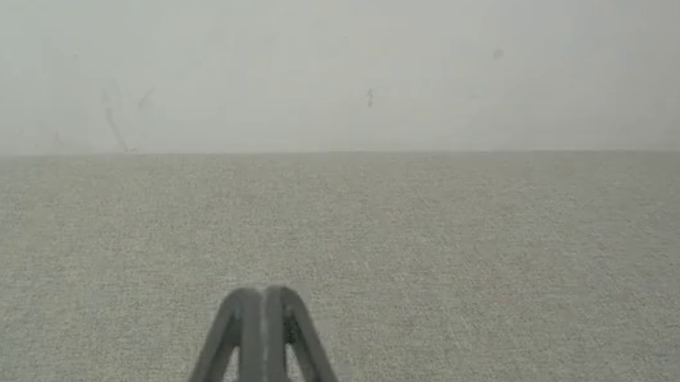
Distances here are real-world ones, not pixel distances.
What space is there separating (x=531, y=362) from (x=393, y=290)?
2.89 inches

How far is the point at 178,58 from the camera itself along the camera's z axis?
60.6cm

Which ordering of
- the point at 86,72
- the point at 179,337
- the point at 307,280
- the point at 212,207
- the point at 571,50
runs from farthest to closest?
1. the point at 571,50
2. the point at 86,72
3. the point at 212,207
4. the point at 307,280
5. the point at 179,337

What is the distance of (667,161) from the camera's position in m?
0.521

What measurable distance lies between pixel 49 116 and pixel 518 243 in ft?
1.547

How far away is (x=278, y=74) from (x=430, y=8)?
15.9 centimetres

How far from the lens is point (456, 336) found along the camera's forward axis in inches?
11.78

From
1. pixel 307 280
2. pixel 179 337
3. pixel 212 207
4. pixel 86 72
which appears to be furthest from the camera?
pixel 86 72

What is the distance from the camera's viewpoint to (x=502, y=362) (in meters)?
0.288

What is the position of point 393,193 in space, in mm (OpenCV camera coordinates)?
(34, 2, 428)

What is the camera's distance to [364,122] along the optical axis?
671 millimetres

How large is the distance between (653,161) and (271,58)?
34.6cm

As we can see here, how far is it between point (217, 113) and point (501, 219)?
341 millimetres

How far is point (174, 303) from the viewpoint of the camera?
308 millimetres

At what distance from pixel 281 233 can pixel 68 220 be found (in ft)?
0.432

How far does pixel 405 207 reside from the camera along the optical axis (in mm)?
410

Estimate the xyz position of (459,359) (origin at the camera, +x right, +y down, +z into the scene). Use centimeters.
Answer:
(5.3, 7.6, 28.7)

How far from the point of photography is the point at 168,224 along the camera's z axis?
37.5 cm

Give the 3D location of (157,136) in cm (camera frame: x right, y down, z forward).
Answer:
(-18.8, -5.7, 64.1)

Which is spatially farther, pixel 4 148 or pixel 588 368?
pixel 4 148

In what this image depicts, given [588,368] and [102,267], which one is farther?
[102,267]

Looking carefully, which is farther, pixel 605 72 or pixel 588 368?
pixel 605 72

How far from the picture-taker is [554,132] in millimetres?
714
